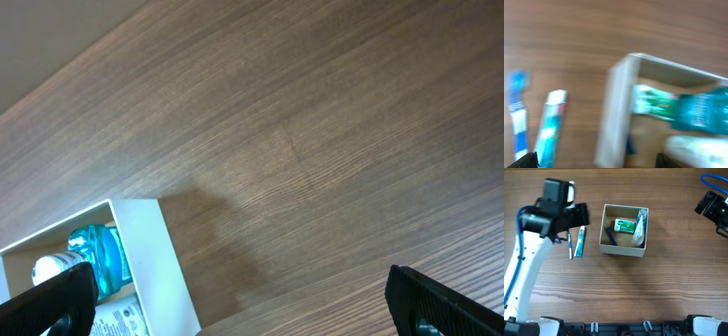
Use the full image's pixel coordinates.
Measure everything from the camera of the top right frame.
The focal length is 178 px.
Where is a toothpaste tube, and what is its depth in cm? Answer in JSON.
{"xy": [551, 130], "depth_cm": 31.6}
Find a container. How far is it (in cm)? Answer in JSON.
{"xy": [613, 120], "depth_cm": 27.6}
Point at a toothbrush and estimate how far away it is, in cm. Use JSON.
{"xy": [518, 117], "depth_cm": 31.4}
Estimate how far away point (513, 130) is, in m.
0.309
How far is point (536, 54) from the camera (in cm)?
33.4
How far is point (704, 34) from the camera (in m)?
0.437
